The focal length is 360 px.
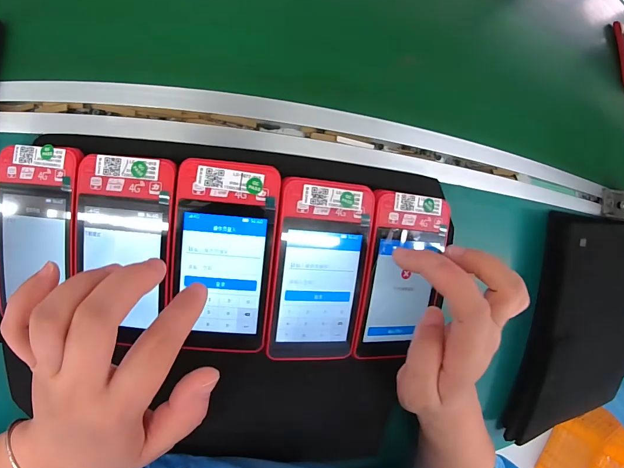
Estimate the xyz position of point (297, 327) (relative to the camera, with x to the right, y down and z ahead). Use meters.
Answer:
(-0.009, 0.060, 0.227)

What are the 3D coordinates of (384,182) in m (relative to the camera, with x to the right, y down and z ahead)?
(0.051, -0.035, 0.247)

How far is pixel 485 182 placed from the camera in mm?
294

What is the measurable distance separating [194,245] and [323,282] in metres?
0.083

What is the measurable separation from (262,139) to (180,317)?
0.429 ft

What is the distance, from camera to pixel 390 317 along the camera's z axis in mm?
246

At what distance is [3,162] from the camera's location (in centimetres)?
16.1

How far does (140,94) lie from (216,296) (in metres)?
0.148

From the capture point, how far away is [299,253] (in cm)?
22.0

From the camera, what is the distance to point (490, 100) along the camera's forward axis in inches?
20.67

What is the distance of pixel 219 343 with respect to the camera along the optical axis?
0.217 meters

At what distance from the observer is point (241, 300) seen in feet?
0.709

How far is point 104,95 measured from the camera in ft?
0.681

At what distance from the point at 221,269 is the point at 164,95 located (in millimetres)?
127

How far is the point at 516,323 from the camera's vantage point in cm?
33.0

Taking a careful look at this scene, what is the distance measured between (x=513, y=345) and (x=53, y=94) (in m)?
0.479

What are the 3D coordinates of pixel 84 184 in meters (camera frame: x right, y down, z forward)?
(-0.133, -0.028, 0.180)
